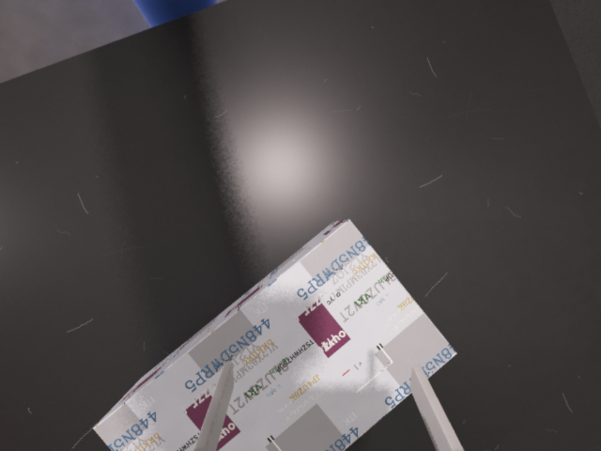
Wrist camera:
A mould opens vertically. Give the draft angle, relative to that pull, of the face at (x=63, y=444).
90 degrees

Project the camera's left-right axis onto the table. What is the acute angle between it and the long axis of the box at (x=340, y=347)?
39 degrees

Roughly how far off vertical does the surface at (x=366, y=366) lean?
90 degrees

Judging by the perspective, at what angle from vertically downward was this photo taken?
3 degrees

